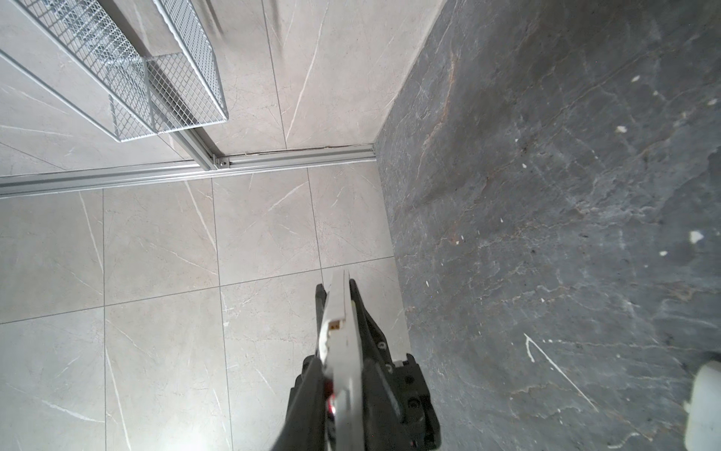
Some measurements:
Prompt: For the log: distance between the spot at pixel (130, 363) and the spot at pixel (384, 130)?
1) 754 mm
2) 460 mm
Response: 1)

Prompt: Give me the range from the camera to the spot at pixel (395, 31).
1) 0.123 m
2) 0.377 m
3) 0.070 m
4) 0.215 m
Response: 2)

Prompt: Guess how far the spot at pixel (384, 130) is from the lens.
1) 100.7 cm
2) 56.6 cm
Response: 2)

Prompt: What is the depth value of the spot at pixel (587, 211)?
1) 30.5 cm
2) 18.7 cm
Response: 2)

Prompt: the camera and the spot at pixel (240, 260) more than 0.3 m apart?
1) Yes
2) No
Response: 1)

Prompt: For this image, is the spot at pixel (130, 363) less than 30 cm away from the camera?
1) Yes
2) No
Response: 2)

